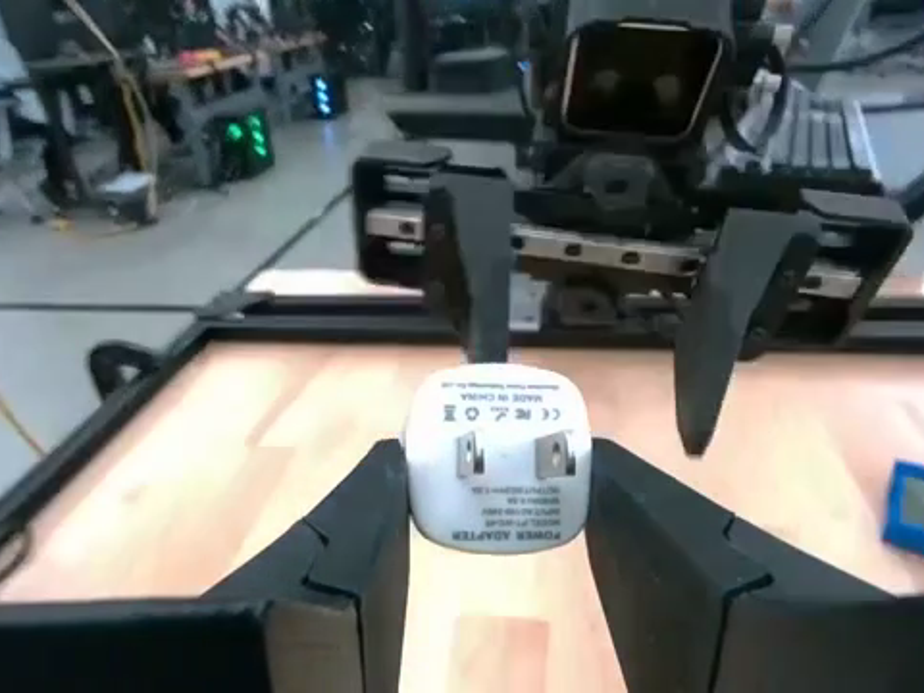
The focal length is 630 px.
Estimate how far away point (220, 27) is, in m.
4.742
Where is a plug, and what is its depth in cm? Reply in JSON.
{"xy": [495, 430], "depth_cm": 9.2}
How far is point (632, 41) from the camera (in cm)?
18.5
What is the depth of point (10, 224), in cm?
423.7
